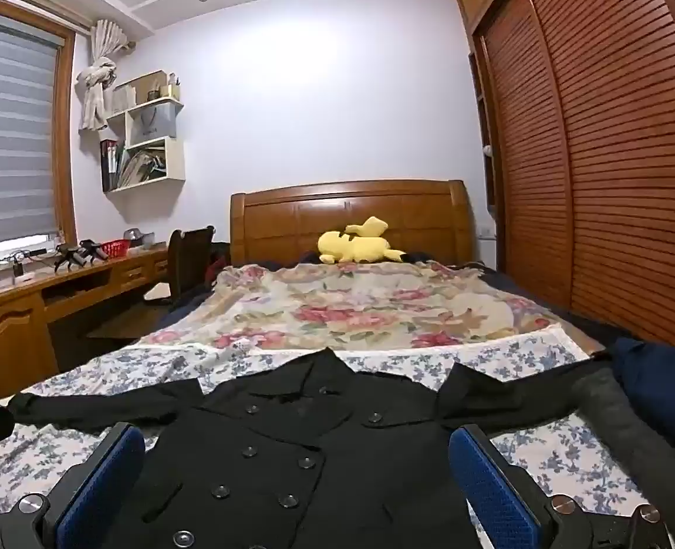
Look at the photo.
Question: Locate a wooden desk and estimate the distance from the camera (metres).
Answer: (5, 299), 0.87 m

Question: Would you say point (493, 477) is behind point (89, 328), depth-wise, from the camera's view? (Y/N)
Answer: N

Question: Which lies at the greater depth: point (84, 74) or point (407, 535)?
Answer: point (84, 74)

